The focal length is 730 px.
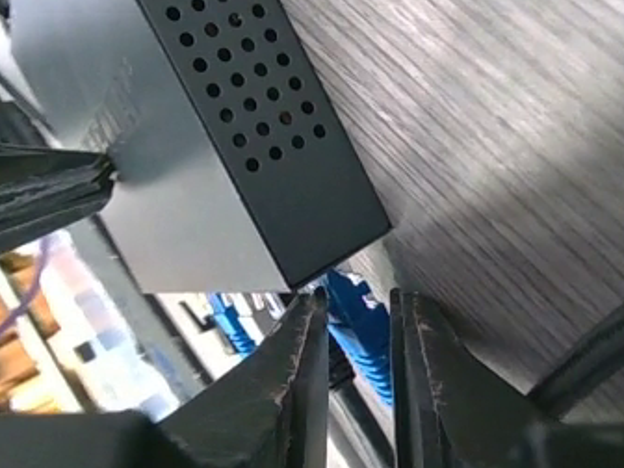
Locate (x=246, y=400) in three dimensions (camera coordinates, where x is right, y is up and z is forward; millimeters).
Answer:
(-8, -20, 89)

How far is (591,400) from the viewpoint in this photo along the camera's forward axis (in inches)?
4.52

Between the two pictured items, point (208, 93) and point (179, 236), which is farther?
point (179, 236)

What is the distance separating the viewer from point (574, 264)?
0.335 feet

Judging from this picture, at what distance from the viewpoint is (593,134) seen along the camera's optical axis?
3.44 inches

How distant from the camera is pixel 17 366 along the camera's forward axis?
3498 mm

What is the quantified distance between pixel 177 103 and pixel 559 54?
0.075 meters

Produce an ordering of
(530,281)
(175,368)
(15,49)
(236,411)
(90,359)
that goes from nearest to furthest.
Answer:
(236,411)
(530,281)
(15,49)
(175,368)
(90,359)

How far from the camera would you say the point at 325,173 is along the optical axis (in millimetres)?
139

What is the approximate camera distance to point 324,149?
13.9 cm

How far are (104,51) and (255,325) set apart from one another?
0.319 ft

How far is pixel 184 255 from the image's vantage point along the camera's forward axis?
0.193 meters

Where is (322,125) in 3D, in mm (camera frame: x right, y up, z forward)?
(2, 21, 139)

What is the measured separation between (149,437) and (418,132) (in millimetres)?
88

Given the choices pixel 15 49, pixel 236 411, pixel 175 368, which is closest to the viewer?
pixel 236 411

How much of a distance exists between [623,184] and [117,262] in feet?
1.386

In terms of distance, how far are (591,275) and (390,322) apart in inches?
2.19

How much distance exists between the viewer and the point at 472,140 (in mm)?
108

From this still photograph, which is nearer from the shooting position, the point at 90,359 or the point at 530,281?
the point at 530,281

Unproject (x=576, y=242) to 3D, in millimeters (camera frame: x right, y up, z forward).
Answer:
(37, -1, 100)

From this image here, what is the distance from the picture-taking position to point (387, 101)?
0.124 meters
